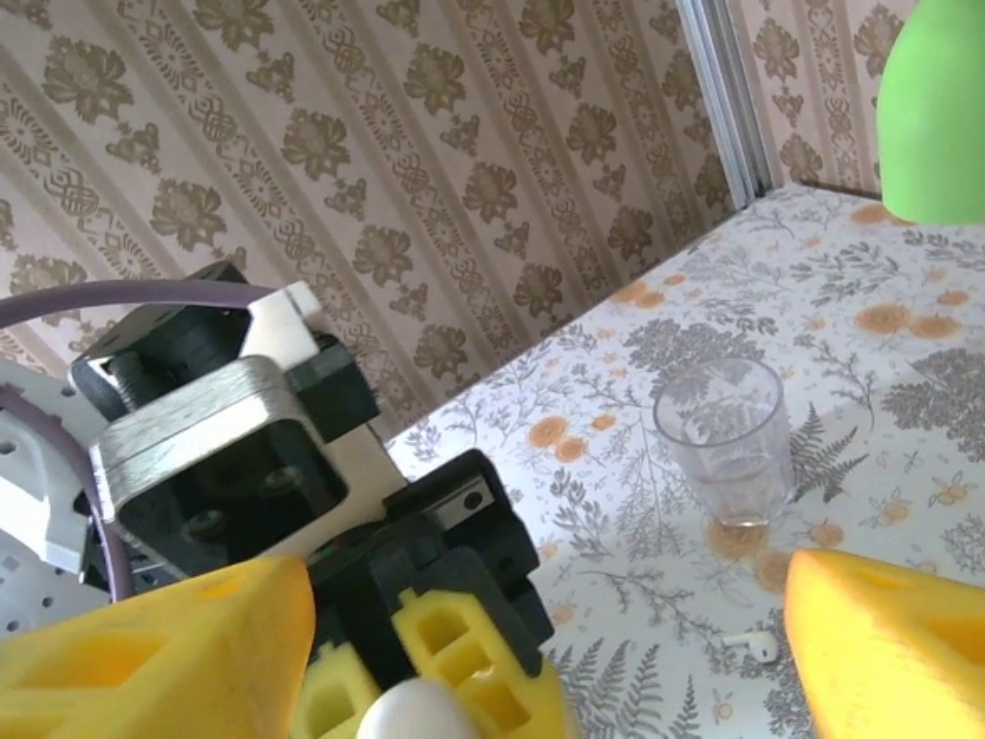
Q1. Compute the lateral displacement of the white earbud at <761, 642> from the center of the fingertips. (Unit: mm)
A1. 125 millimeters to the right

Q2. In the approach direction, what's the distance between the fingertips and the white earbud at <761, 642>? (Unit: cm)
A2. 19.0 centimeters

